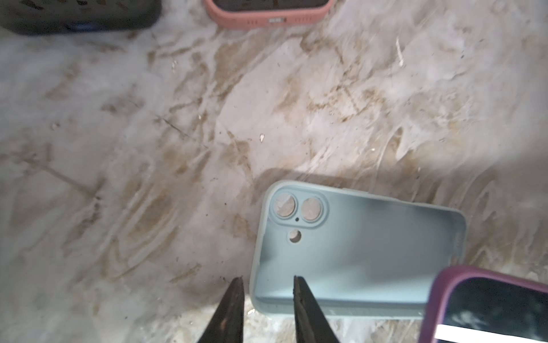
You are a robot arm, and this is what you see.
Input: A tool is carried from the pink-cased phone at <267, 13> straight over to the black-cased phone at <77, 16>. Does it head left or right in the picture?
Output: Left
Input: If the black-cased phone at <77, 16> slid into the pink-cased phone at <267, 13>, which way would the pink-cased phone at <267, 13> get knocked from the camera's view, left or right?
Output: Right
